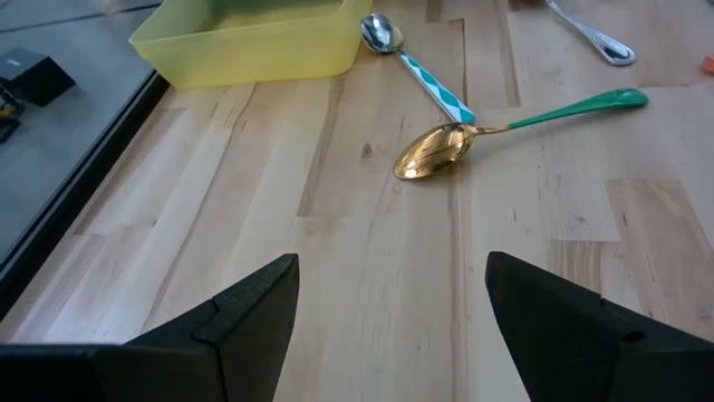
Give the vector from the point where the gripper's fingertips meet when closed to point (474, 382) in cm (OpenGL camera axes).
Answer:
(5.0, -7.5, -8.0)

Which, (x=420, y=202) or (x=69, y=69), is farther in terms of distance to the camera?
(x=69, y=69)

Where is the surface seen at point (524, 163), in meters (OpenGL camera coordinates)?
(0.121, 0.030, -0.265)

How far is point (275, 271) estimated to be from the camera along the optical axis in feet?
0.30

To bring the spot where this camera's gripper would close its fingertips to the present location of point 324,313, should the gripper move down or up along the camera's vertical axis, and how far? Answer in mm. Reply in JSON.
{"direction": "down", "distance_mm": 50}

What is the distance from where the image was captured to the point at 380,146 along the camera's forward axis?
30.8 centimetres

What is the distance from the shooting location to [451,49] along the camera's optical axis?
0.37 m

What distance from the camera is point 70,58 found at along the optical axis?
282.1 centimetres

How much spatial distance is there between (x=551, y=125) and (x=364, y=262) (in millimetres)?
182

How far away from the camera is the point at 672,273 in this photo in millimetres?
199

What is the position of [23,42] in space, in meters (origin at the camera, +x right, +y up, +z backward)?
(-3.034, 1.455, -3.236)

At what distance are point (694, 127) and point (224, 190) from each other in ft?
1.19

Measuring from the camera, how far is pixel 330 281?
243 mm

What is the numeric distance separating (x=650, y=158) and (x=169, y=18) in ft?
1.70

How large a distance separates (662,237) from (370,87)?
262mm

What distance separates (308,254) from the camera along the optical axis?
259 mm

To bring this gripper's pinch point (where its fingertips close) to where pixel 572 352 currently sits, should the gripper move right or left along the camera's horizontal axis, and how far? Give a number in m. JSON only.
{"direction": "right", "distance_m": 0.031}

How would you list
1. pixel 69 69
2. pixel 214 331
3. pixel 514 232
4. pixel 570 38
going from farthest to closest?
1. pixel 69 69
2. pixel 570 38
3. pixel 514 232
4. pixel 214 331

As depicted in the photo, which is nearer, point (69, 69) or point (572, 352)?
point (572, 352)

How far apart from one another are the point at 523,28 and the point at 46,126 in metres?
2.87

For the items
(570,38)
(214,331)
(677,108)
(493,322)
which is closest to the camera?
(214,331)

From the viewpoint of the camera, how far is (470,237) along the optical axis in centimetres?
24.0

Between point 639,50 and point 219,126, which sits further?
point 219,126

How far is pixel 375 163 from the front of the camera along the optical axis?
298 mm

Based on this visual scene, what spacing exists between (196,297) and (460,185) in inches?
8.15

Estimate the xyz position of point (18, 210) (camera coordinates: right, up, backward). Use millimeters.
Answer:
(-1725, -31, -1805)

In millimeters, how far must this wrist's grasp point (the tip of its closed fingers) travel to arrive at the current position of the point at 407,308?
121
